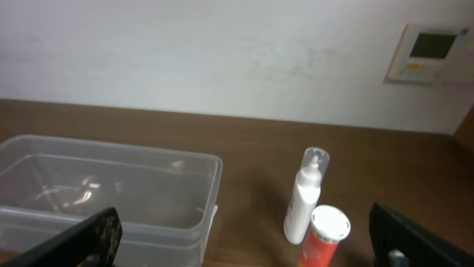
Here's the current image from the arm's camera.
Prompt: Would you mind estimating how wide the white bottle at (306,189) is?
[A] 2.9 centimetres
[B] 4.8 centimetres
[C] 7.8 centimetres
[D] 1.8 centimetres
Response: A

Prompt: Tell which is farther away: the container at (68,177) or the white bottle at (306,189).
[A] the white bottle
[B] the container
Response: B

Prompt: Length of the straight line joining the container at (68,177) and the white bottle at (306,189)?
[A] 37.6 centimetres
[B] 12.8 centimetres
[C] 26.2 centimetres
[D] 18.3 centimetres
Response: A

